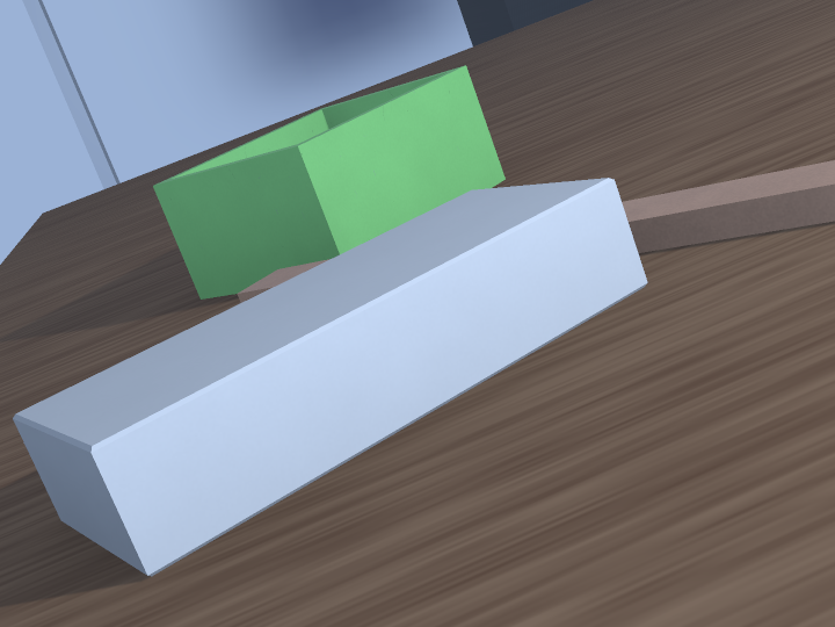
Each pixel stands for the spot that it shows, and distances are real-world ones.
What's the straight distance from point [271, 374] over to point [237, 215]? approx. 202 mm
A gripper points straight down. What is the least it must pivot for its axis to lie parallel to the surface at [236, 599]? approx. 90 deg
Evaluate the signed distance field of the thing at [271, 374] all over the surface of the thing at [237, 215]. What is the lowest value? approx. 91 mm
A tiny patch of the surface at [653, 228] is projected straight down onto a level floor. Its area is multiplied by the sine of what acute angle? approx. 0 deg
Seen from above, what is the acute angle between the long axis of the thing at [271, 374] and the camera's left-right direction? approx. 34 deg
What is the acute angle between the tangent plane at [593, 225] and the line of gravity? approx. 0 deg
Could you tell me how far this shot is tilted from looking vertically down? approx. 76 deg
